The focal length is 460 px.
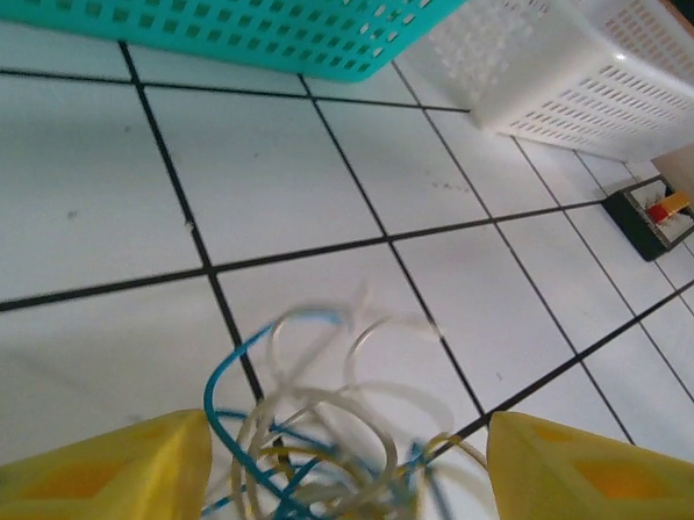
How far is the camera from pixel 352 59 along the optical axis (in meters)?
0.275

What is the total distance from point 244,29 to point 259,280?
0.127 m

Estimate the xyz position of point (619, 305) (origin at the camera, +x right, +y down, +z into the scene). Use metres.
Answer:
(0.200, 0.034, 0.337)

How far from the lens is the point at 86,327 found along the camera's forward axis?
0.146 meters

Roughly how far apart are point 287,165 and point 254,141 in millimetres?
20

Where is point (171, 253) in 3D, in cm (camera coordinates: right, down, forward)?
(-6.7, -0.2, 17.5)

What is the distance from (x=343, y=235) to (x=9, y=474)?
175 millimetres

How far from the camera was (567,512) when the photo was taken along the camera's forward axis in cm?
6.4

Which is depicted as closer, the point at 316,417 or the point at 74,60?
the point at 316,417

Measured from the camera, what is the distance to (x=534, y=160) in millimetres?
391

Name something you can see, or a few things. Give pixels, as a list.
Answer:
- cables (322, 395)

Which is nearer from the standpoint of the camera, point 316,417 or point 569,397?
point 316,417

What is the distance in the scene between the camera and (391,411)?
18.9 centimetres

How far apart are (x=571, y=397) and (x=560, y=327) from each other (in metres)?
0.046

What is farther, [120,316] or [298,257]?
[298,257]

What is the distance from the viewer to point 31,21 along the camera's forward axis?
18.9 cm

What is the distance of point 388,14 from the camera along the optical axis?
240 millimetres

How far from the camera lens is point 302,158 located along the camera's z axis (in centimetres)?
24.1
